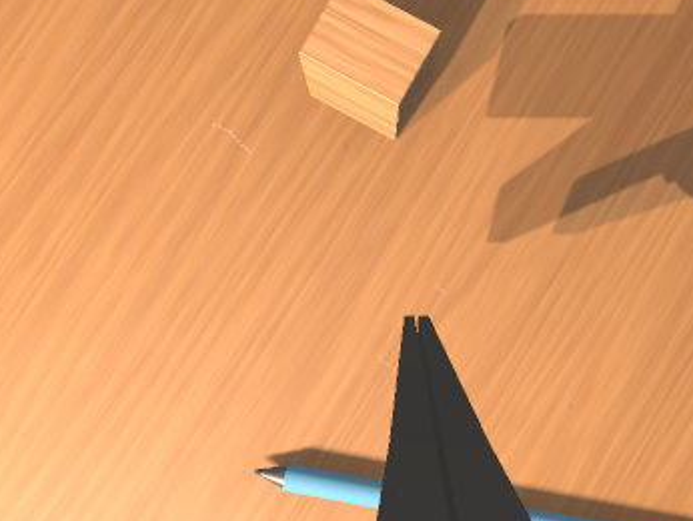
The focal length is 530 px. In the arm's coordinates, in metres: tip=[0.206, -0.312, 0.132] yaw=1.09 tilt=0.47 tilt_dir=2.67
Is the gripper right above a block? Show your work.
Block: pixel (369, 59)
Going straight down, the gripper lands at: (405, 336)
Offset right in the image ~ -0.011 m
Offset up in the image ~ 0.078 m
Image right, in the arm's axes = (cos(yaw), sin(yaw)) = (cos(1.09), sin(1.09)) = (0.462, 0.887)
Image up, in the arm's axes = (-sin(yaw), cos(yaw)) = (-0.887, 0.462)
Move = offset right * image right + offset up * image up = -0.011 * (0.462, 0.887) + 0.078 * (-0.887, 0.462) = (-0.074, 0.026) m
Goal = tip + move = (0.206, -0.312) + (-0.074, 0.026) = (0.132, -0.286) m
Distance to move = sqrt((-0.074)**2 + 0.026**2) = 0.078 m
Lined up (within 0.02 m)? 0.078 >= 0.02, so no
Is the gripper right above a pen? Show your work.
Pen: pixel (543, 519)
Going straight down, the gripper lands at: (405, 336)
Offset right in the image ~ 0.041 m
Offset up in the image ~ -0.054 m
Image right, in the arm's axes = (cos(yaw), sin(yaw)) = (cos(1.09), sin(1.09)) = (0.462, 0.887)
Image up, in the arm's axes = (-sin(yaw), cos(yaw)) = (-0.887, 0.462)
Move = offset right * image right + offset up * image up = 0.041 * (0.462, 0.887) + (-0.054) * (-0.887, 0.462) = (0.067, 0.011) m
Goal = tip + move = (0.206, -0.312) + (0.067, 0.011) = (0.273, -0.301) m
Distance to move = sqrt(0.067**2 + 0.011**2) = 0.068 m
Lined up (within 0.02 m)? 0.068 >= 0.02, so no
